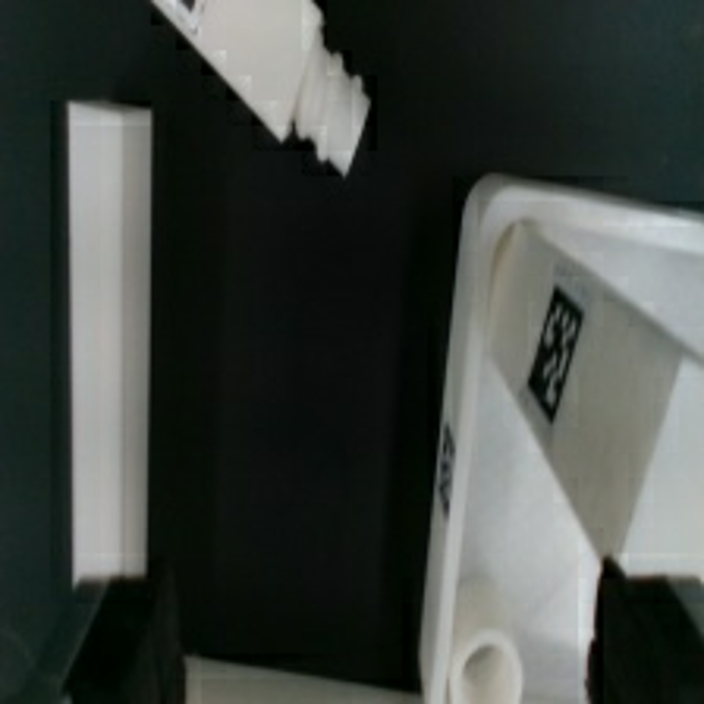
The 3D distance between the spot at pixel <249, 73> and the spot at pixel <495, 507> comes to 0.160 m.
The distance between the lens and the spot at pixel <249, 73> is 0.183 m.
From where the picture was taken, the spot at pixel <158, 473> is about 0.240 m away.
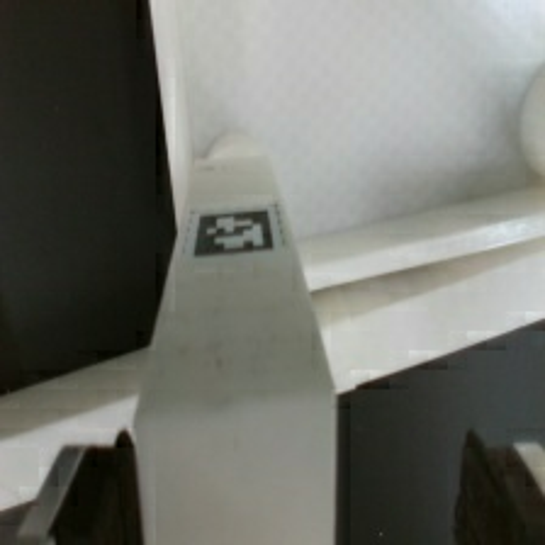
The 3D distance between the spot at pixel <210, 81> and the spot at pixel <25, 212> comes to 0.096 m.
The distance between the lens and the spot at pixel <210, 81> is 0.180 m.
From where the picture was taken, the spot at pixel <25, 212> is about 0.185 m away.
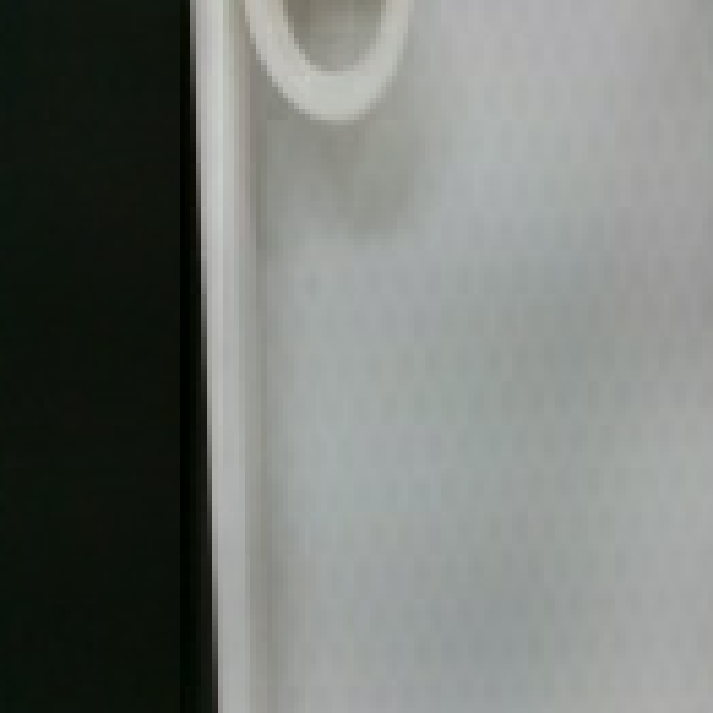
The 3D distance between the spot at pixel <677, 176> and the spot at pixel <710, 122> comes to 0.010 m.
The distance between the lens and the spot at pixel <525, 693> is 0.204 m.
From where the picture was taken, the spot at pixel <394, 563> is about 0.203 m away.
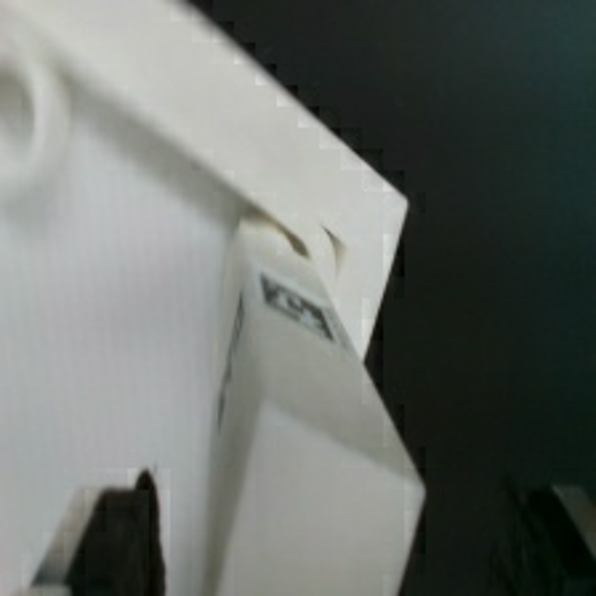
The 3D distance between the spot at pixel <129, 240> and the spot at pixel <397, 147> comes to 0.126 m.
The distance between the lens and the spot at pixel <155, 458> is 0.201 m.
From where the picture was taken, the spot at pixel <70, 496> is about 0.197 m away.
